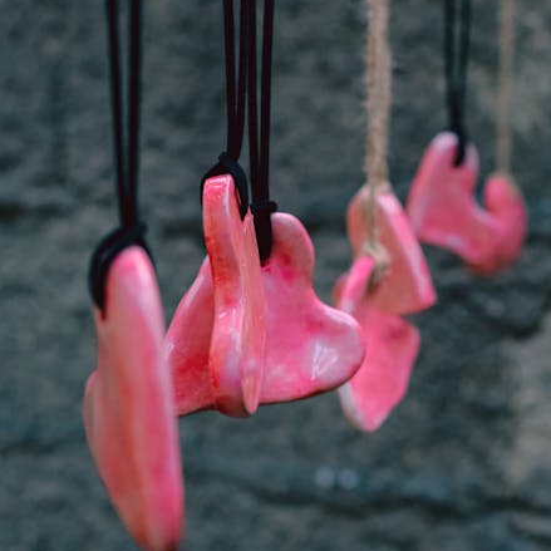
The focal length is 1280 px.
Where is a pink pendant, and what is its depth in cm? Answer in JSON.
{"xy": [136, 407], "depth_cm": 20.5}
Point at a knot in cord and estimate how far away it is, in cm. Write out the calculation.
Position in the image: (109, 256)
Edge pixels: (90, 295), (137, 221)
Span in the image = sqrt((137 - 90)**2 + (295 - 221)**2) = 88 px
Physical span ~ 1.5 cm
Distance from the camera = focal length * physical span / span in the image = 1280 * 1.5 / 88 = 21.8 cm
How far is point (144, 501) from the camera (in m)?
0.204
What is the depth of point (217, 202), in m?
0.227
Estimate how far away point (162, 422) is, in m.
0.204
